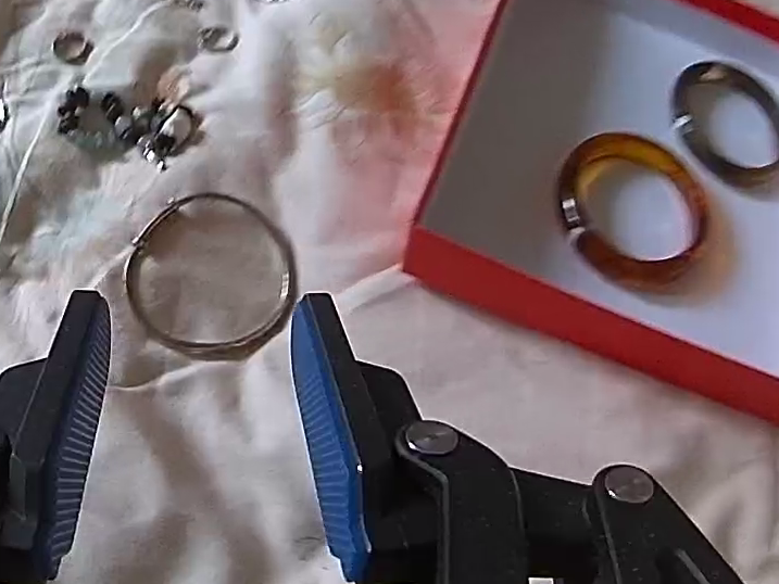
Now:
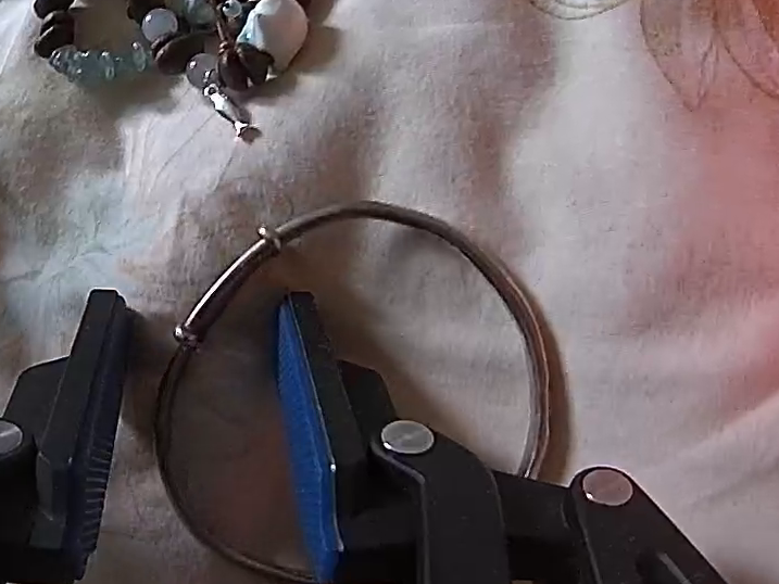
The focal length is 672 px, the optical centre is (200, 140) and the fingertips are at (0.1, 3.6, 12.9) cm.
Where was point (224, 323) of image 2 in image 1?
[153, 240]
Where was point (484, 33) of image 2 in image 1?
[265, 134]
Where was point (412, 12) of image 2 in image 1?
[235, 125]
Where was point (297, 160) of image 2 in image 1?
[184, 177]
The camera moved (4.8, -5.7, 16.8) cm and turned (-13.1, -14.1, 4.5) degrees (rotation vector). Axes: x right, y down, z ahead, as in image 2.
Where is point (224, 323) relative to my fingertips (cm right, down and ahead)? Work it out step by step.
Match in image 1: (153, 240)
Lens distortion: small
Corrected for the turn = (153, 240) rotated by (13.1, 14.1, -4.5) degrees = (322, 82)
Disparity in y = 82 - 323 = -241 px
Pixels from centre = 82 - 140 = -58 px
Depth = (focal length * move down - pixels from centre * move ahead) / disparity = (672 * (-5.7) - (-58) * 16.8) / (-241) = (-3830.4 - (-974.4)) / (-241) = -2856 / (-241) = 11.9 cm
Right of the camera = (x - centre x) * depth / focal length = (224 - 200) * 11.9 / 672 = 0.4 cm
Down from the camera = (y - centre y) * depth / focal length = (323 - 140) * 11.9 / 672 = 3.2 cm
From the fingertips = (right, down, depth) - fingertips = (0.4, 3.2, 11.9) - (0.1, 3.6, 12.9) = (0.3, -0.4, -1.0) cm
Between the fingers? yes
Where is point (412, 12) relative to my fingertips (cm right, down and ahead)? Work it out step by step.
Match in image 1: (235, 125)
Lens distortion: small
Corrected for the turn = (235, 125) rotated by (13.1, 14.1, -4.5) degrees = (403, -47)
Disparity in y = -47 - 12 = -59 px
Pixels from centre = -47 - 140 = -187 px
Depth = (focal length * move down - pixels from centre * move ahead) / disparity = (672 * (-5.7) - (-187) * 16.8) / (-59) = (-3830.4 - (-3141.6)) / (-59) = -688.8 / (-59) = 11.7 cm
Right of the camera: about 3.9 cm
Down from the camera: about -2.3 cm
From the fingertips = (right, down, depth) - fingertips = (3.9, -2.3, 11.7) - (0.1, 3.6, 12.9) = (3.8, -5.9, -1.2) cm
Between the fingers? no
